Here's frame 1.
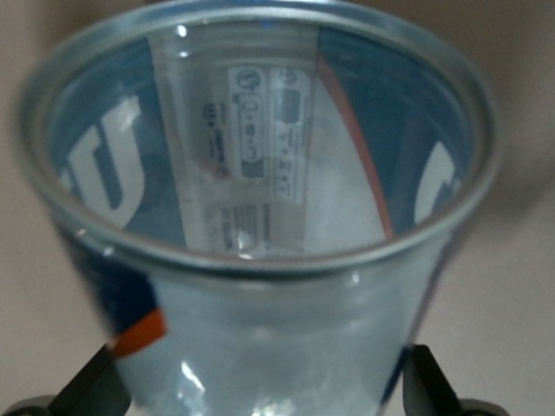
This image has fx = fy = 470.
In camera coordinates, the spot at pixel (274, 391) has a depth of 136 millimetres.
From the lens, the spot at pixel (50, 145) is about 123 millimetres away.
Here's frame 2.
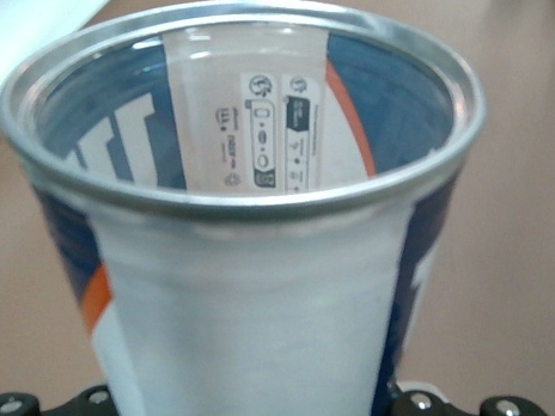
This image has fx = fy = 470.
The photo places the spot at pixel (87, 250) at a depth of 78 millimetres.
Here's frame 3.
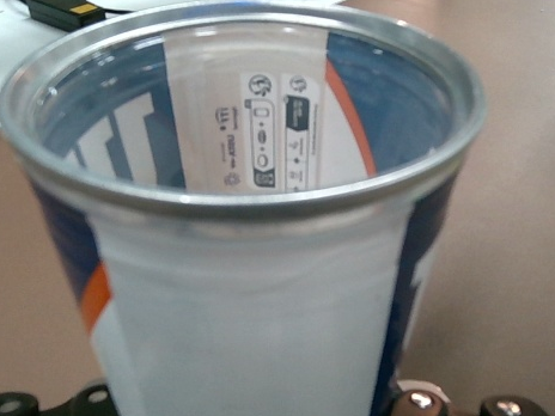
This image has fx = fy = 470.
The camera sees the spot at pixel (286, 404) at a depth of 92 millimetres.
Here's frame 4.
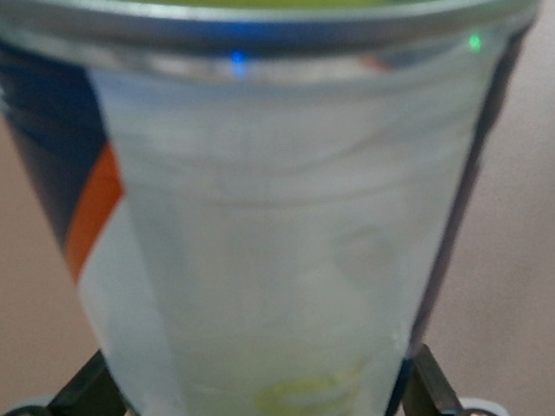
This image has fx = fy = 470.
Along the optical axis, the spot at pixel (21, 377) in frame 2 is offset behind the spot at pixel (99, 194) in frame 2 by 221 millimetres.
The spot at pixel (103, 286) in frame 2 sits 82 millimetres from the camera.
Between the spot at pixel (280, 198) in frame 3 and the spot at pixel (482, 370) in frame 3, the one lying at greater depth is the spot at pixel (482, 370) in frame 3.
